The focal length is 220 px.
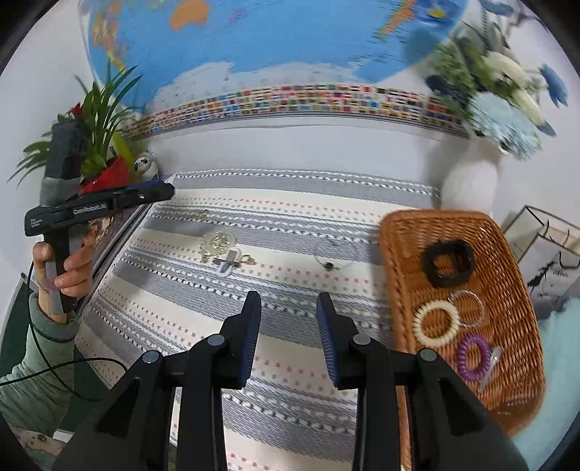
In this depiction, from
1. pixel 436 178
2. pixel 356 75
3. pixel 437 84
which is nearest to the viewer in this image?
pixel 437 84

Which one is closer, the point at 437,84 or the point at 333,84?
the point at 437,84

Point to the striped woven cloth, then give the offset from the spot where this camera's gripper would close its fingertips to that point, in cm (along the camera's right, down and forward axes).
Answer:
(290, 225), offset (0.0, -6.1, 22.4)

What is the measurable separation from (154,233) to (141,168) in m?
0.243

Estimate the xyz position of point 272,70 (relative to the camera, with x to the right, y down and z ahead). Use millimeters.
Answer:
(-28, -281, 287)

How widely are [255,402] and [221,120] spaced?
18.66 inches

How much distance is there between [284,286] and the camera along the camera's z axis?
28.5 centimetres

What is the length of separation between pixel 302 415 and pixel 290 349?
78 millimetres

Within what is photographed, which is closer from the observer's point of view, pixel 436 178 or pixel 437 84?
pixel 437 84

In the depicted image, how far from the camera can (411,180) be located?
366 millimetres

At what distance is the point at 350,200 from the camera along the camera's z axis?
364 mm

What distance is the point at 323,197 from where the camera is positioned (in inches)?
14.80

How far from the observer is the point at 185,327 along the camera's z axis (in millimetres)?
261

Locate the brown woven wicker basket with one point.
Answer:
(398, 246)

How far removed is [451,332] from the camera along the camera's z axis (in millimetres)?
174

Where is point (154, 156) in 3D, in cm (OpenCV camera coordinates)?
(-38.2, -24.1, 51.7)

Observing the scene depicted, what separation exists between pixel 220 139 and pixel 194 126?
7.2 centimetres

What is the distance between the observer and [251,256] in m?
0.325

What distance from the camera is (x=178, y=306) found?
0.284 metres
